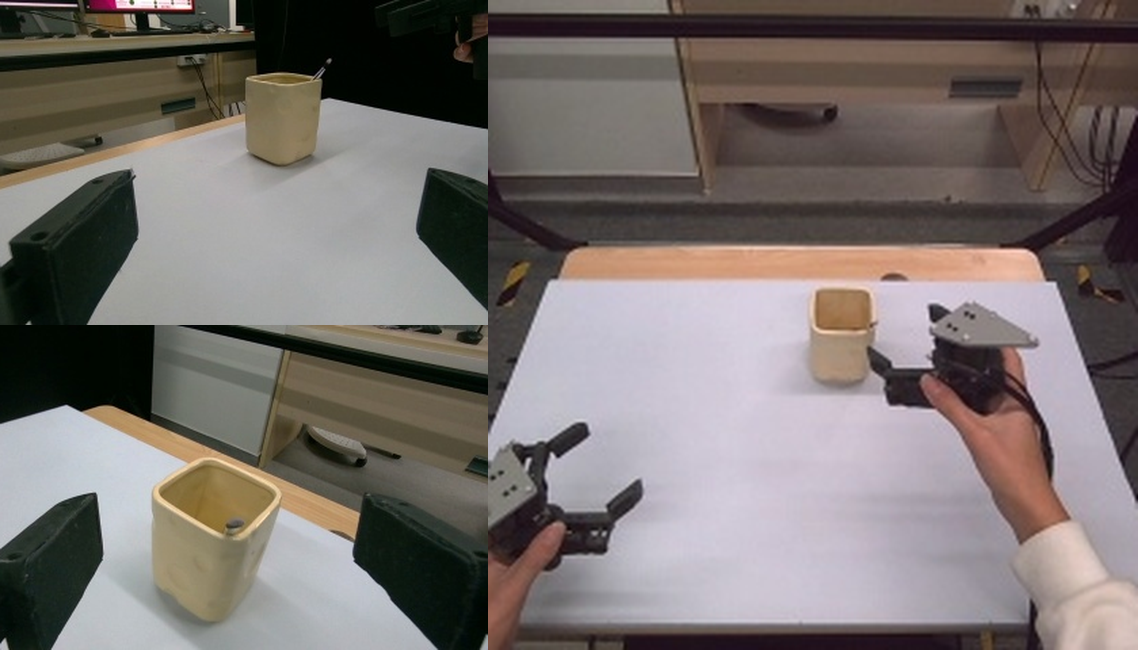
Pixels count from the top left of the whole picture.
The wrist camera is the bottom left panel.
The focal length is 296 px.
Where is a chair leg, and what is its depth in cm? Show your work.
Pixel: (335, 443)
Opposite edges: (309, 427), (366, 459)
Size in the image = sqrt((366 - 309)**2 + (459 - 427)**2) = 65 px
Physical size ~ 40.3 cm
Depth = focal length * physical size / size in the image = 296 * 40.3 / 65 = 183.5 cm
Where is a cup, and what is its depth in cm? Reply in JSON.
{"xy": [214, 542], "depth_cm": 19.1}
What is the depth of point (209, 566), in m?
0.204
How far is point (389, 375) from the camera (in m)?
1.108
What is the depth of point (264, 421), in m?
1.499
